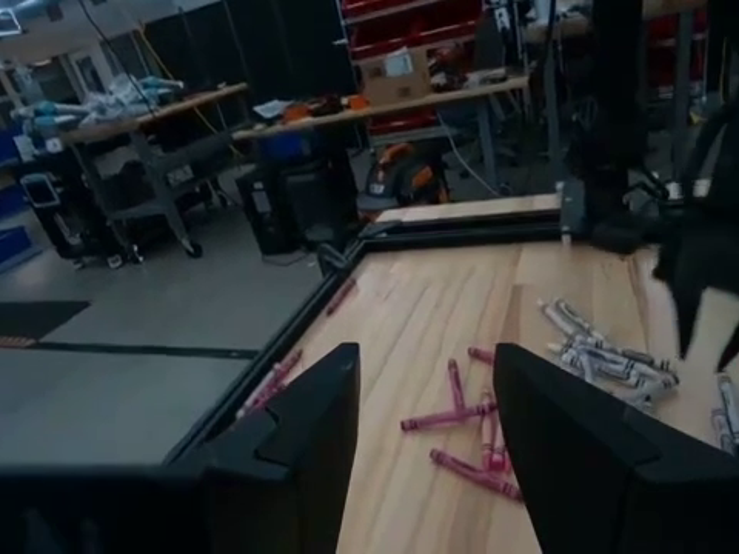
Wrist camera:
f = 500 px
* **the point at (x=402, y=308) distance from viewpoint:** 627 mm.
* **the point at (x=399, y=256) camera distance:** 774 mm.
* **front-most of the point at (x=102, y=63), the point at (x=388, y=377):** The point at (x=388, y=377).
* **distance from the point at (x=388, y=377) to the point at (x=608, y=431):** 455 mm.
